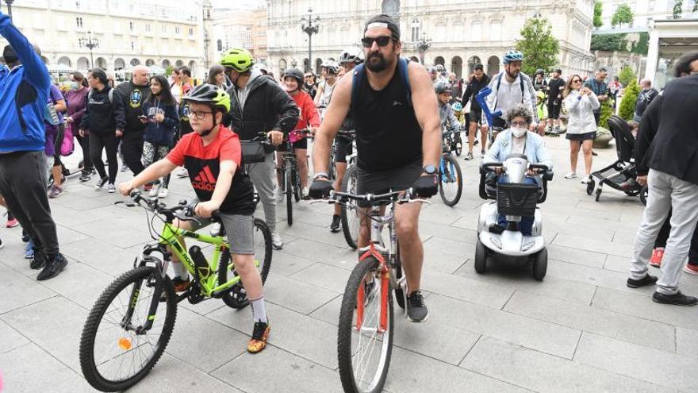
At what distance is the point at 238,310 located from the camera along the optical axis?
4031 millimetres

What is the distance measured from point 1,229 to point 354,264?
178 inches

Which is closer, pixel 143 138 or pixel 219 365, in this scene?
pixel 219 365

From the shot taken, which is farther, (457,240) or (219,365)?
(457,240)

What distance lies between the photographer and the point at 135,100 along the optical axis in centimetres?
787

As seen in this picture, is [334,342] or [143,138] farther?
[143,138]

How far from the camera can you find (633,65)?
7281cm

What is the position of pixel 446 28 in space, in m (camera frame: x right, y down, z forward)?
(14.53, -25.02, 76.06)

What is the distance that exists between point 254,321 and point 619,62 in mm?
88936

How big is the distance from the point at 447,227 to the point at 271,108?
104 inches

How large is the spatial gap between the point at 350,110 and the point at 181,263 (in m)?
1.51

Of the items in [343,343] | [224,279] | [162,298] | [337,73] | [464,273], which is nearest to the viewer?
[343,343]

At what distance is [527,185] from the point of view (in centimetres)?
456

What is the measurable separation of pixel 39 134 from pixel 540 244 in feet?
15.3

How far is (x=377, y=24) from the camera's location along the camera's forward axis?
10.2ft

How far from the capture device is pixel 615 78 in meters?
32.8

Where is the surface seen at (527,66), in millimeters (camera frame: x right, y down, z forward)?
(11441, -8358, 32688)

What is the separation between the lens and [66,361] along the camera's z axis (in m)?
3.29

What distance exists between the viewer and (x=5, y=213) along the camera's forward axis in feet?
21.9

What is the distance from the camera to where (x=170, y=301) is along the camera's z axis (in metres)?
3.18

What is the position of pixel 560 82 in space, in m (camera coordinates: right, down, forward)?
(6.39, -3.43, 15.37)

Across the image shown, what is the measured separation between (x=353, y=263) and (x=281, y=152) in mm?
2199

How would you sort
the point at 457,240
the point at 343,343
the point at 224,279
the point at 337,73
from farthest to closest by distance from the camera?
the point at 337,73, the point at 457,240, the point at 224,279, the point at 343,343
